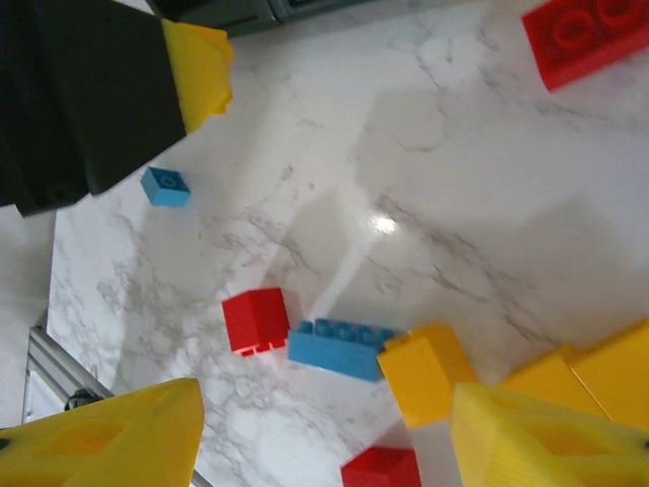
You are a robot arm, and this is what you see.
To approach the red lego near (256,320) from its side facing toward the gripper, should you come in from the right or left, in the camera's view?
Right
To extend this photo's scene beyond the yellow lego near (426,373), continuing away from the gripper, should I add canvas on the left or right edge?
Right
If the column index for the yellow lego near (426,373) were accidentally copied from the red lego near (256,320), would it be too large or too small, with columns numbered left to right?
Too small
